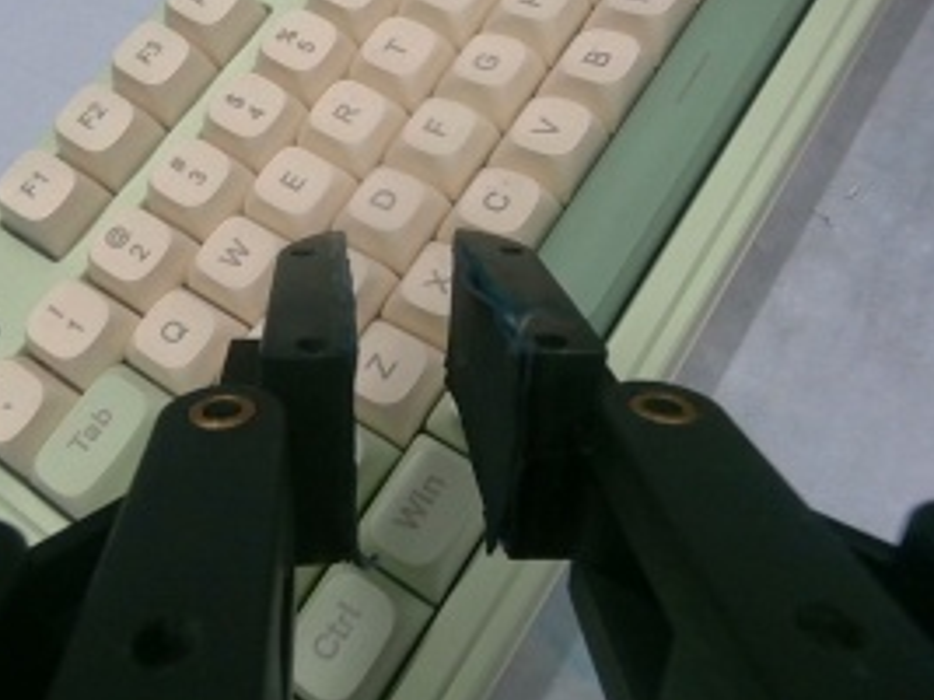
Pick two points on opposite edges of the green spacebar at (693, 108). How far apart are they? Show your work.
Real span ≈ 1.7 cm
Opposite edges: (651, 83), (729, 131)
Span in the image = sqrt((729 - 651)^2 + (131 - 83)^2) = 92 px
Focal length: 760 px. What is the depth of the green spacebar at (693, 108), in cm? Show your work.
Distance from the camera = focal length * real span / span in the image = 760 * 1.7 / 92 = 14.0 cm
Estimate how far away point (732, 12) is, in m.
0.15
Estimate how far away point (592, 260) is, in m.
0.13
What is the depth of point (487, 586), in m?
0.12
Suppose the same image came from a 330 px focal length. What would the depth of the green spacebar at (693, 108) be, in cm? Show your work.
Distance from the camera = focal length * real span / span in the image = 330 * 1.7 / 92 = 6.1 cm
